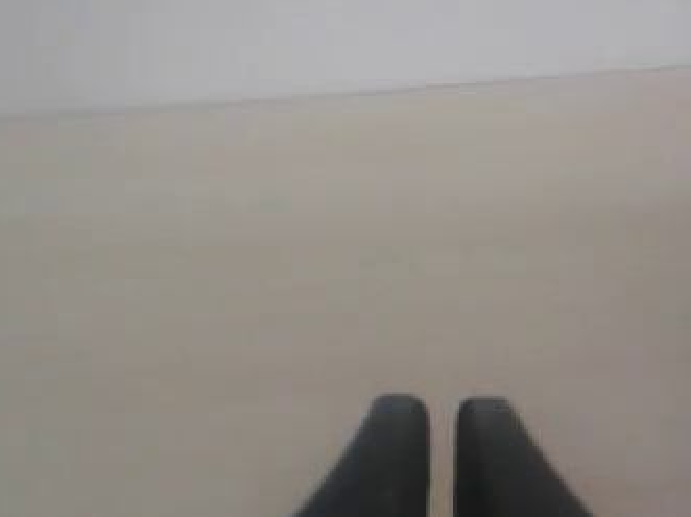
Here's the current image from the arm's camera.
Checking the point at (447, 144) against the point at (128, 461), the farther from the camera turns out to be the point at (447, 144).
In the real scene, the point at (520, 392) and the point at (178, 317) are separated by 17.4 cm, point to point.
As far as I can tell, the point at (178, 317) is 49.7 cm from the camera.
Depth comparison of the point at (527, 15) and the point at (520, 392): the farther is the point at (527, 15).
